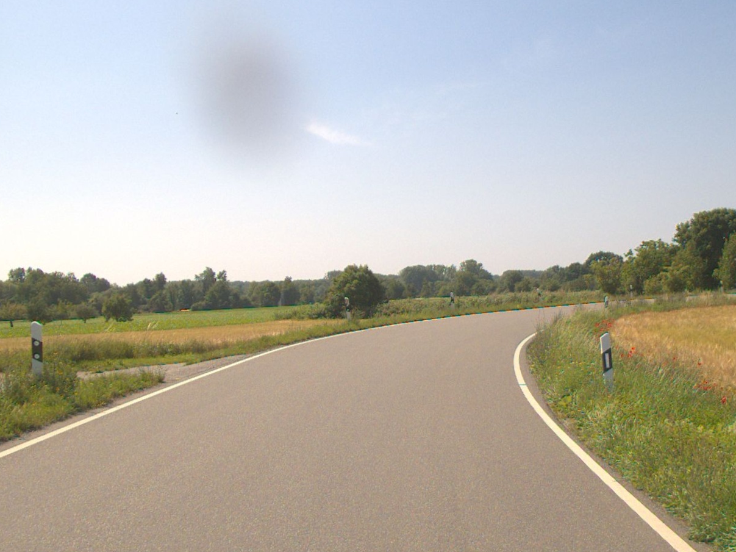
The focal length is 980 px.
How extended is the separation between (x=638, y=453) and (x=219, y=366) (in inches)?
480

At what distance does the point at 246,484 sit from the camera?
8.03 metres

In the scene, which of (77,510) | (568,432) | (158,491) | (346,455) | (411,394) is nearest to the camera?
(77,510)

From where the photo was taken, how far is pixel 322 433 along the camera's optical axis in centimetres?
1094

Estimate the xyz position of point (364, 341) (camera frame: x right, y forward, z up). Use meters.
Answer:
(-0.08, 27.90, -1.77)

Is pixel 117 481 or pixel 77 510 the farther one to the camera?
pixel 117 481

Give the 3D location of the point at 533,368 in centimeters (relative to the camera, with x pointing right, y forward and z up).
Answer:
(318, 1875, -170)

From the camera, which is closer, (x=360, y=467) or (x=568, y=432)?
(x=360, y=467)

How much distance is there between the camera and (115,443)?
10.1 m

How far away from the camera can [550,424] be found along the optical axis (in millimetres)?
11719

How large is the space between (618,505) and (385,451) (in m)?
2.92

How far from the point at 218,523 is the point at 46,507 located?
1.33 meters

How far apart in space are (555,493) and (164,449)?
4.07 m

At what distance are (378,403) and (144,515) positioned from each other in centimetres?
709

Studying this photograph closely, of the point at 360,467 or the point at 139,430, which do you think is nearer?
the point at 360,467

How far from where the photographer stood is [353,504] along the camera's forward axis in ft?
24.1

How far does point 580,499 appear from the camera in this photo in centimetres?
739

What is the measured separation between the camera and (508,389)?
15.8 m

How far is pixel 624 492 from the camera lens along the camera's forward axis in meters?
7.69

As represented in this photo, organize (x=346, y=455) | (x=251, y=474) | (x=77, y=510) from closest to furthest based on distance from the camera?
1. (x=77, y=510)
2. (x=251, y=474)
3. (x=346, y=455)

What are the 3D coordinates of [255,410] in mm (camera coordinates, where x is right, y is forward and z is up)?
(-1451, 12868, -1671)

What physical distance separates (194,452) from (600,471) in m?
3.85

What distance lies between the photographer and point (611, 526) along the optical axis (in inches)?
256
